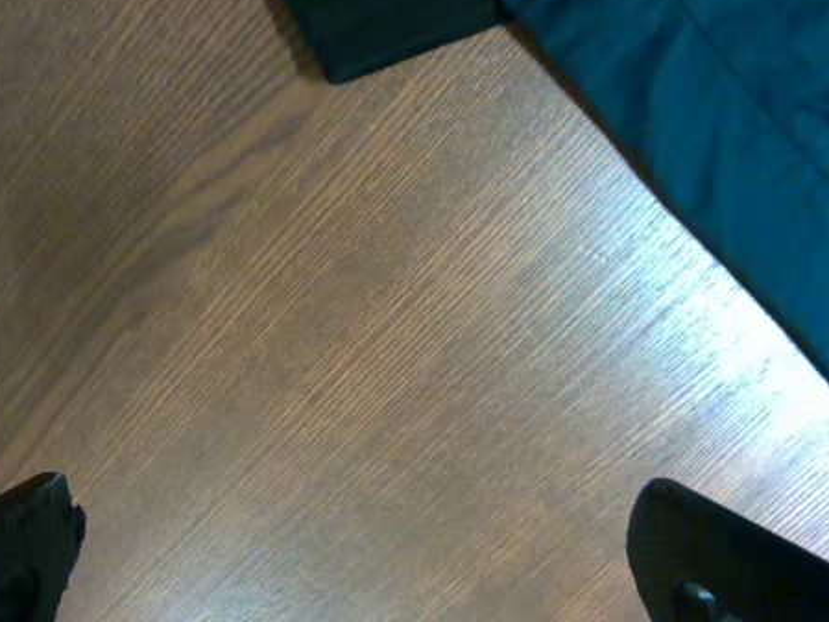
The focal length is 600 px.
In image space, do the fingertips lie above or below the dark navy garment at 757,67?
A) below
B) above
A
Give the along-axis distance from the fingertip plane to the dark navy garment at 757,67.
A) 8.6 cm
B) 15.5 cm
B
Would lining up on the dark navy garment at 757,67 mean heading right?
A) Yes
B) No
A
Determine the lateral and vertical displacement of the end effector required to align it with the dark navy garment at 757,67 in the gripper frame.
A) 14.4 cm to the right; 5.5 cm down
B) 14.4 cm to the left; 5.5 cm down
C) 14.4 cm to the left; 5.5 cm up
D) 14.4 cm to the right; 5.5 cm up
D
